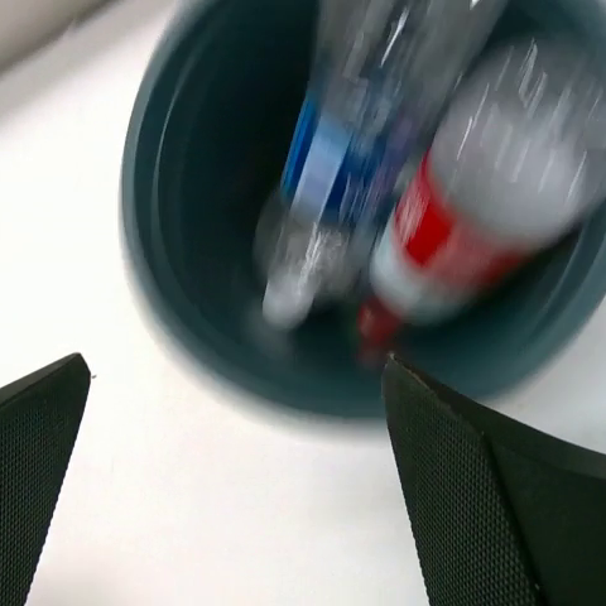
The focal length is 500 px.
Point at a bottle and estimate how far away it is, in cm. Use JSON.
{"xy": [537, 138], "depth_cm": 18.2}
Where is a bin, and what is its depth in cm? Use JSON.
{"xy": [220, 97], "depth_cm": 26.1}
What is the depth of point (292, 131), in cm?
32.5
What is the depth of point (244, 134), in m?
0.29
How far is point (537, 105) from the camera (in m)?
0.18
